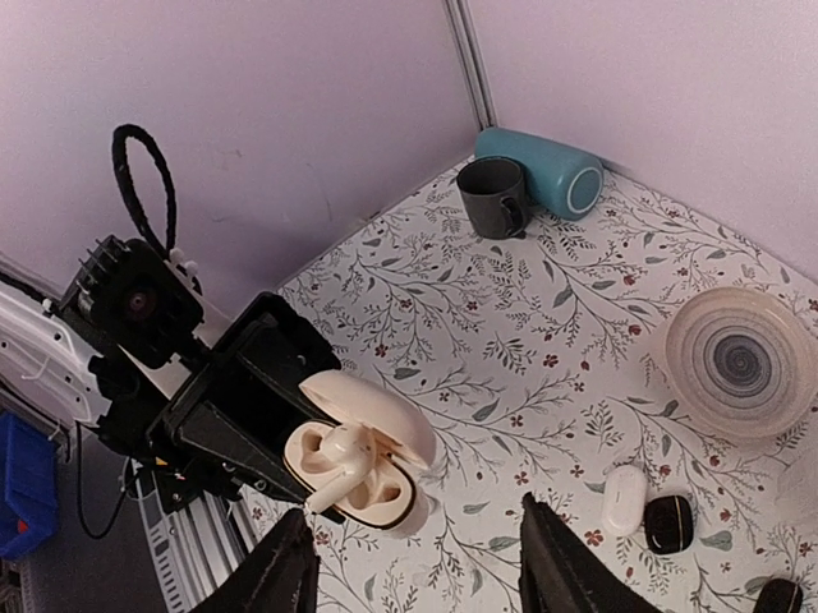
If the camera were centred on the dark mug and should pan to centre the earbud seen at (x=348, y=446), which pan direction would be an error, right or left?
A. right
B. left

A

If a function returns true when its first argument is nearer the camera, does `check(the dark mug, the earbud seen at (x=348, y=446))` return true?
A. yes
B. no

B

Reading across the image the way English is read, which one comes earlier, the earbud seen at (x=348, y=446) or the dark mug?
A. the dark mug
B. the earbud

B

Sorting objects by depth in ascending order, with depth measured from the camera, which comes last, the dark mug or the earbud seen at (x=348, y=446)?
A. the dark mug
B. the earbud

A

